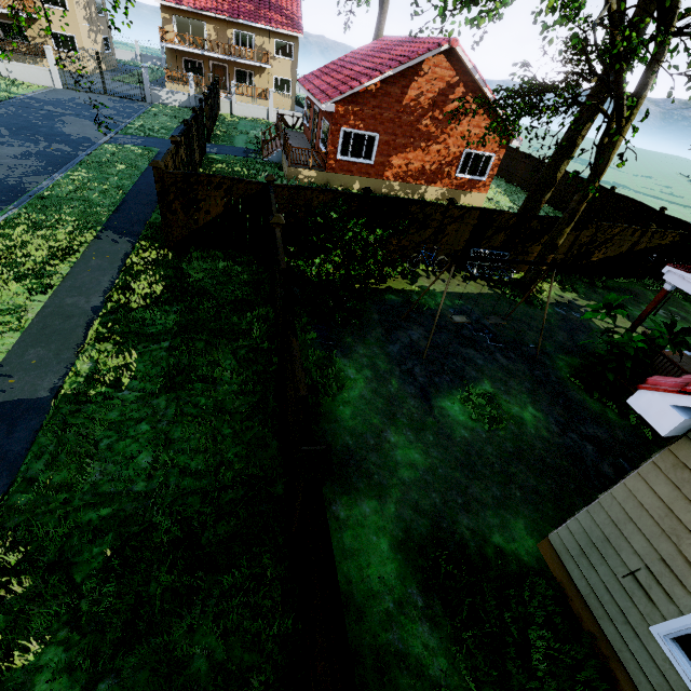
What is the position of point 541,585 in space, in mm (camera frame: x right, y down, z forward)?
(2947, 3612, 5195)

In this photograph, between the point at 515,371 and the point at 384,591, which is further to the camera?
the point at 515,371

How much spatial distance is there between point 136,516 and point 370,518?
348 cm

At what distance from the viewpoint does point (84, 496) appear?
515 cm

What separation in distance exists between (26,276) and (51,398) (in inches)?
184

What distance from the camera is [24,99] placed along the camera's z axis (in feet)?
73.7

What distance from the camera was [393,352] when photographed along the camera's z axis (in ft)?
28.9

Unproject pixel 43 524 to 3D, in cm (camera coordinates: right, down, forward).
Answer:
(-420, 249, 481)

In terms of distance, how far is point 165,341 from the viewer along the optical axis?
784 cm

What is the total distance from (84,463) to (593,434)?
398 inches

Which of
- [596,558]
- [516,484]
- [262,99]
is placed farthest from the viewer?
[262,99]

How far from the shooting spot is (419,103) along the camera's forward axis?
55.9 ft

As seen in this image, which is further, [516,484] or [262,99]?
[262,99]

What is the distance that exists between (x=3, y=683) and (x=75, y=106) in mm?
31633

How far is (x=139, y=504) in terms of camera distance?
5.16 m

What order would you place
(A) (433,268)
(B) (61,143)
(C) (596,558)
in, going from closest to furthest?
1. (C) (596,558)
2. (A) (433,268)
3. (B) (61,143)

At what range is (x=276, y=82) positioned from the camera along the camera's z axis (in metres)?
37.7

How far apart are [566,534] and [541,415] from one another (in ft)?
11.3

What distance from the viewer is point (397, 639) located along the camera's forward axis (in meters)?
4.40

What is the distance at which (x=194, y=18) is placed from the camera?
33.2 metres

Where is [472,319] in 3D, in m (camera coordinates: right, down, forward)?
(4.00, -0.83, 10.89)

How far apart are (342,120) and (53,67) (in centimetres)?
2591

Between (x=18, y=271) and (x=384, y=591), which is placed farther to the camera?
(x=18, y=271)
